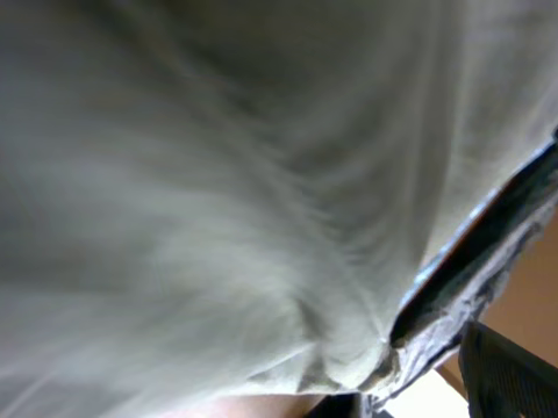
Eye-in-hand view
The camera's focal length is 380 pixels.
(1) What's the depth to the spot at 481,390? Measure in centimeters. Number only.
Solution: 8.2
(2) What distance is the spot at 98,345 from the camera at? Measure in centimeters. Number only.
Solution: 8.7
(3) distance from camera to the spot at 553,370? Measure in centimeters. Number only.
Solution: 6.4
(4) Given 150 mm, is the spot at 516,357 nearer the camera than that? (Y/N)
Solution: Y
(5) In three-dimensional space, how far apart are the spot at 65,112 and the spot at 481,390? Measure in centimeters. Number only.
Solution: 9.9
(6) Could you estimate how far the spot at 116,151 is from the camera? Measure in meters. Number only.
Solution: 0.067
